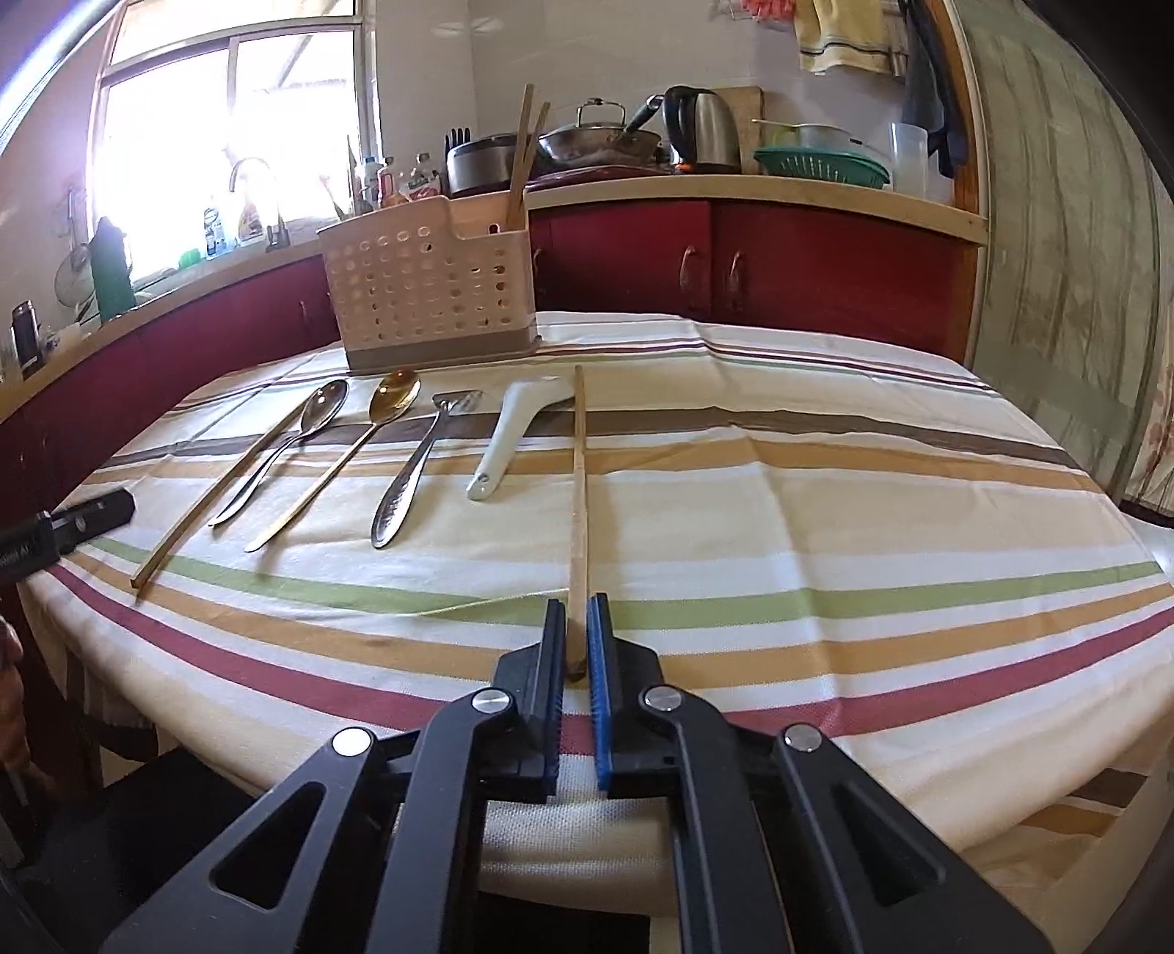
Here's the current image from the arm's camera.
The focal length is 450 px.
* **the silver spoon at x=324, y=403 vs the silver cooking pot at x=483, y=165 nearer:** The silver spoon
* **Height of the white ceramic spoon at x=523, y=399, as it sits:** 0.016 m
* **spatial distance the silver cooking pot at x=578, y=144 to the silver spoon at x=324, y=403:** 0.952 m
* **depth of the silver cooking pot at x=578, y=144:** 0.809 m
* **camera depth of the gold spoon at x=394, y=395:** 0.275 m
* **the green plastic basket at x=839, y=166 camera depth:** 0.557 m
